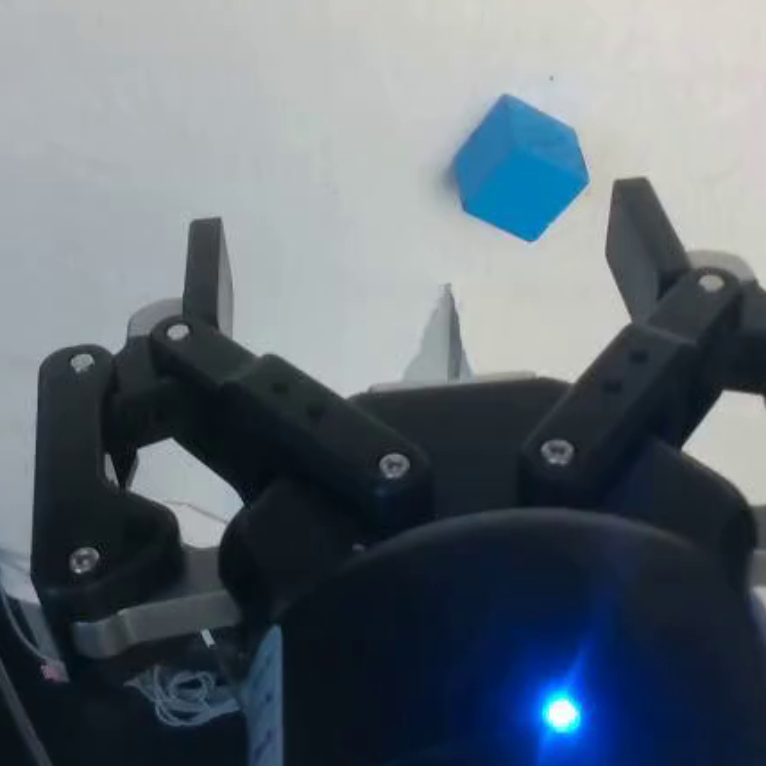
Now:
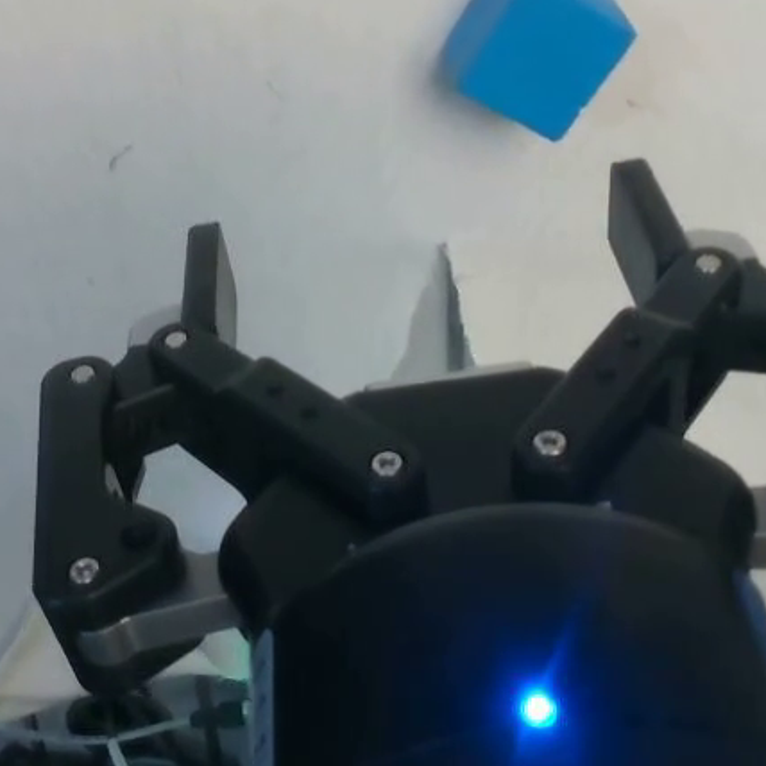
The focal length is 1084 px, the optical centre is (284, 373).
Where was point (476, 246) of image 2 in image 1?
[472, 281]
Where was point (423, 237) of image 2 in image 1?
[428, 278]
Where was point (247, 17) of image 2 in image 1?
[310, 139]
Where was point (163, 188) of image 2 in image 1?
[243, 245]
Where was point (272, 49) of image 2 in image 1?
[328, 159]
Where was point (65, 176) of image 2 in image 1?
[170, 238]
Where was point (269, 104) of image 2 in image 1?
[323, 193]
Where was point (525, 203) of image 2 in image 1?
[508, 254]
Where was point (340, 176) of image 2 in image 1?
[374, 238]
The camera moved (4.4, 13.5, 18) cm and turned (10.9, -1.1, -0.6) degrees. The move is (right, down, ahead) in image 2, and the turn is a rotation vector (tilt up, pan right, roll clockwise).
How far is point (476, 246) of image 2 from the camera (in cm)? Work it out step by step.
Match in image 1: (472, 281)
Lens distortion: small
Without the rotation = (472, 281) rotated by (-10.9, 1.1, 0.6) degrees = (494, 490)
Parallax in y = 490 − 246 = 244 px
Pixels from centre = 490 − 373 = 117 px
Depth = (focal length × move down − pixels from centre × move ahead) / parallax = (1084 × 13.5 − 117 × 18) / 244 = (14634 − 2106) / 244 = 12528 / 244 = 51.3 cm
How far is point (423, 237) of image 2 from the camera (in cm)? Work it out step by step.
Match in image 1: (428, 278)
Lens distortion: small
Without the rotation = (428, 278) rotated by (-10.9, 1.1, 0.6) degrees = (449, 487)
Parallax in y = 487 − 237 = 250 px
Pixels from centre = 487 − 373 = 114 px
Depth = (focal length × move down − pixels from centre × move ahead) / parallax = (1084 × 13.5 − 114 × 18) / 250 = (14634 − 2052) / 250 = 12582 / 250 = 50.3 cm
